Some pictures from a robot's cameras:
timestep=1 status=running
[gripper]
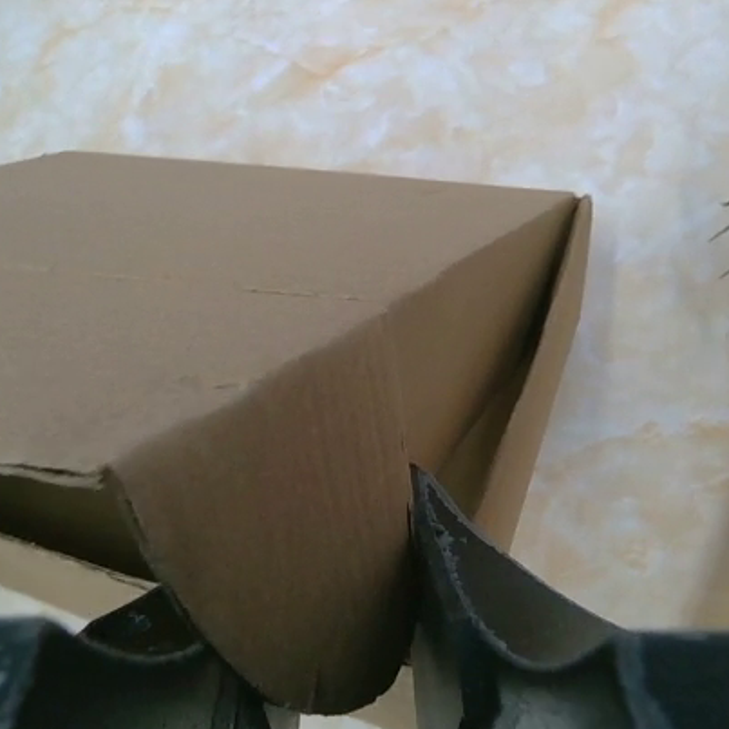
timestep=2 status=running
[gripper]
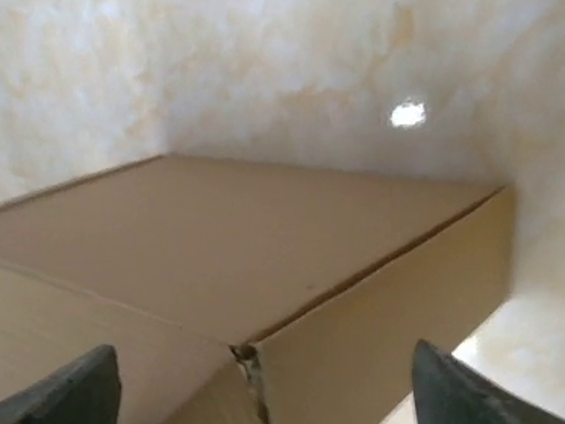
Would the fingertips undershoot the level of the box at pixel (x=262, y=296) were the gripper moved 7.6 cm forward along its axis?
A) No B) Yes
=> A)
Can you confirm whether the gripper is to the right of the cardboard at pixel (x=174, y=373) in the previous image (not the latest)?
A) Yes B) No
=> A)
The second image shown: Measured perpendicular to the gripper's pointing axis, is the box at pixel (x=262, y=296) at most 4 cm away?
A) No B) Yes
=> B)
